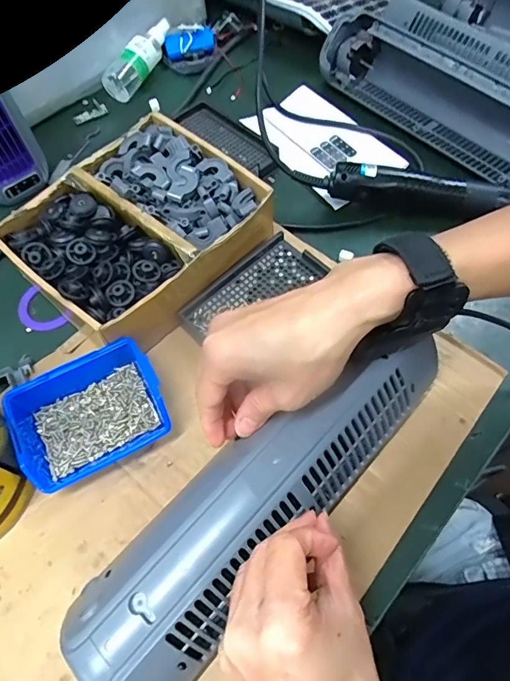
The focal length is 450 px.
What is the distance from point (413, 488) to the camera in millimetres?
344

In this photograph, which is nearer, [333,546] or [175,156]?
[333,546]

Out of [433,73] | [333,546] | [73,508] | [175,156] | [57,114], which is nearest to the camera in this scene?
[333,546]

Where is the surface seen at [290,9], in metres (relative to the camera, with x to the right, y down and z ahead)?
(0.046, -0.434, 0.587)

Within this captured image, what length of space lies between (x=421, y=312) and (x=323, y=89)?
442 millimetres

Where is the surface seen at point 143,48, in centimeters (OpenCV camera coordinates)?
(-14.3, -37.4, 57.6)

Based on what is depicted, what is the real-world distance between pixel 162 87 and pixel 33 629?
623mm

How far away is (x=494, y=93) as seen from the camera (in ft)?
1.53

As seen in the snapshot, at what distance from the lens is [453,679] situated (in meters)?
0.33

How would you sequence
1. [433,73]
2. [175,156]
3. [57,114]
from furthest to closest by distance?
1. [57,114]
2. [433,73]
3. [175,156]

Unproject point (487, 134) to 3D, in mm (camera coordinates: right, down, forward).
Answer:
(263, -232, 506)

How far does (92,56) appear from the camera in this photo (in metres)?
0.57

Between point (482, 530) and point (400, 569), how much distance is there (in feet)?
0.71

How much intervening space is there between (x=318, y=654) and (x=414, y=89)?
1.926ft

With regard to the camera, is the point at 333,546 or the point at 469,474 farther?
the point at 469,474

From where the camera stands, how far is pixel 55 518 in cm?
34.4

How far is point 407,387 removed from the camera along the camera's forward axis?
12.89 inches

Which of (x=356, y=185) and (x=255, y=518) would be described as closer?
(x=255, y=518)

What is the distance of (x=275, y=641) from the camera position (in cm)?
20.0

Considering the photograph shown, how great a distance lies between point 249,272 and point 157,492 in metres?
0.21

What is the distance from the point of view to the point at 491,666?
1.075 feet

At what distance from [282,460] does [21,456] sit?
193 millimetres

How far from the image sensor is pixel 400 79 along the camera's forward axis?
0.55 m
